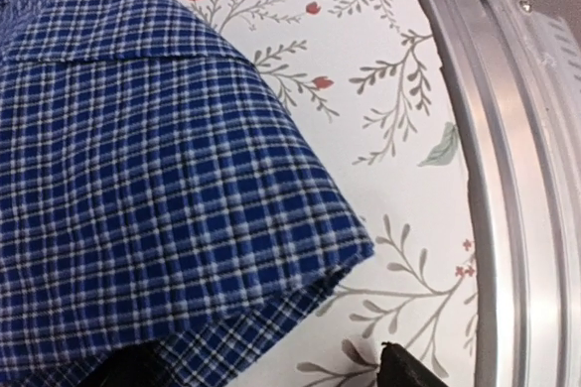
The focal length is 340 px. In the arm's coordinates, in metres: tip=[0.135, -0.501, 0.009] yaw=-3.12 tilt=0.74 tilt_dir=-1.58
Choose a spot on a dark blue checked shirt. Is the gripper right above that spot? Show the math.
Dark blue checked shirt: at (138, 196)
Going straight down, the gripper lands at: (261, 364)
Error right in the picture ≈ -0.033 m
Error up in the picture ≈ 0.047 m
Picture right, in the arm's axes = (cos(yaw), sin(yaw)) = (cos(-3.12), sin(-3.12)) = (-1.000, -0.022)
Picture up, in the arm's axes = (-sin(yaw), cos(yaw)) = (0.022, -1.000)
Move = error right × picture right + error up × picture up = -0.033 × (-1.000, -0.022) + 0.047 × (0.022, -1.000) = (0.034, -0.046) m
Goal = tip + move = (0.135, -0.501) + (0.034, -0.046) = (0.169, -0.547) m
Distance to move = √(0.034² + (-0.046)²) = 0.057 m
Lined up (within 0.02 m)? 0.057 ≥ 0.02, so no
